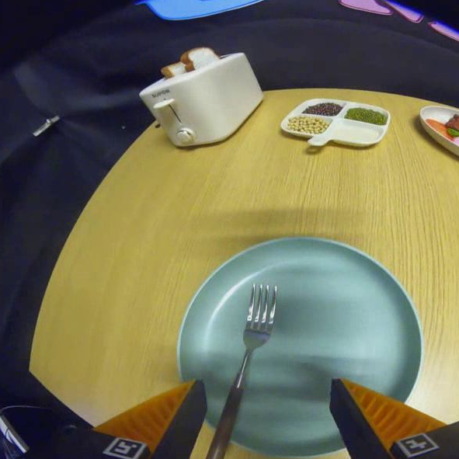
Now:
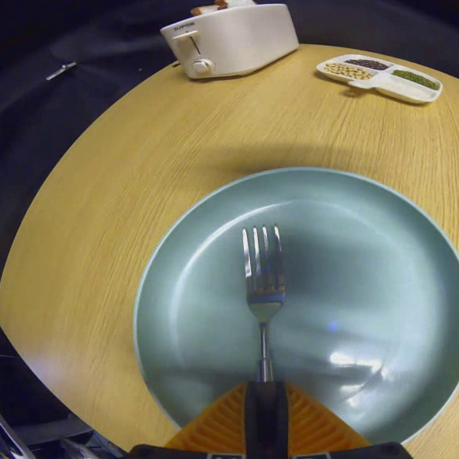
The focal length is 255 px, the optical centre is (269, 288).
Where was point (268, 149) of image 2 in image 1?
[253, 220]
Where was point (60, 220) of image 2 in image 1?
[90, 284]
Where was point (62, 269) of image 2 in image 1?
[101, 326]
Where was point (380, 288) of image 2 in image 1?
[347, 318]
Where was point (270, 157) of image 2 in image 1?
[255, 227]
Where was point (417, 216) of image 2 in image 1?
[365, 261]
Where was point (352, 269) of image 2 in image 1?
[325, 307]
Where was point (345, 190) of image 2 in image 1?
[312, 250]
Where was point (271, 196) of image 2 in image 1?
[260, 262]
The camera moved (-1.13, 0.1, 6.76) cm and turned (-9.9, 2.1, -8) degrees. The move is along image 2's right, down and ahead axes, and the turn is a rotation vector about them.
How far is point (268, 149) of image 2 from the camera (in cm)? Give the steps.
Same point in image 1: (253, 220)
Lens distortion: too large to triangulate
Depth by eye ≈ 18.8 cm
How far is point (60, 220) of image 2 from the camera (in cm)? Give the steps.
Same point in image 1: (90, 284)
Lens distortion: too large to triangulate
Depth by eye ≈ 22.0 cm
